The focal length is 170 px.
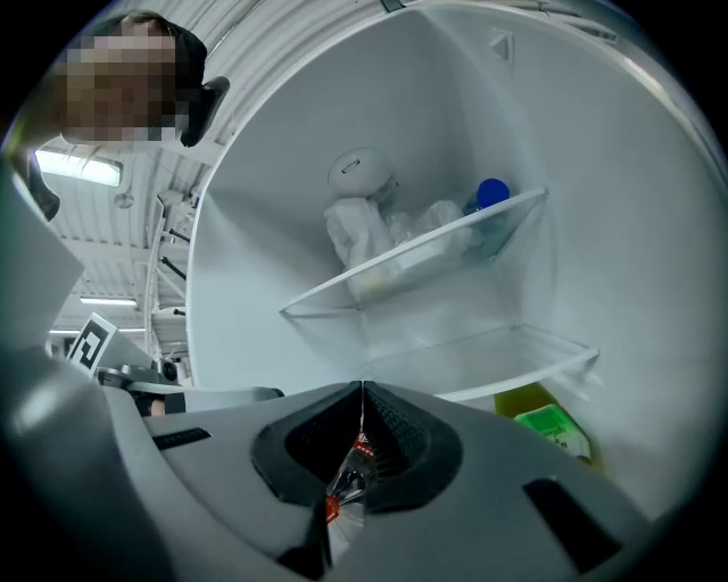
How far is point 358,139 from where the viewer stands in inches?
8.86

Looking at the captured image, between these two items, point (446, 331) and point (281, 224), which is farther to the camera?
point (446, 331)

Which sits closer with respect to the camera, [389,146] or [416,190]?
[389,146]

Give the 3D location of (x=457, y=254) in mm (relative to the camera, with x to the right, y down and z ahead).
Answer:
(161, -69, 271)

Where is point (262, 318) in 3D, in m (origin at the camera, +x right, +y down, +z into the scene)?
(-0.170, 0.042, 0.261)

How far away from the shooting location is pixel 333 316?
42.0 centimetres

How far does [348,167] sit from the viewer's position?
0.889 feet

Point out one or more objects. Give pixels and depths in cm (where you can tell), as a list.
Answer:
- fridge (637,251)
- crumpled plastic bag (358,229): 32.4 cm

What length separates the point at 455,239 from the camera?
9.05 inches

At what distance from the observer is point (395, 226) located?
0.290 m

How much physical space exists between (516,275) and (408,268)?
22.2cm

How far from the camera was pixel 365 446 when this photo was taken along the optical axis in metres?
0.242

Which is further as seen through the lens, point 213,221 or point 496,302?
point 496,302

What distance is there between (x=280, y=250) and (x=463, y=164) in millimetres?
416

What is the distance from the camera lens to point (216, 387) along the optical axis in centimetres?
16.6

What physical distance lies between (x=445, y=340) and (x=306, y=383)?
0.340 m

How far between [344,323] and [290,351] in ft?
0.597

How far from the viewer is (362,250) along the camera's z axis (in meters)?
0.335
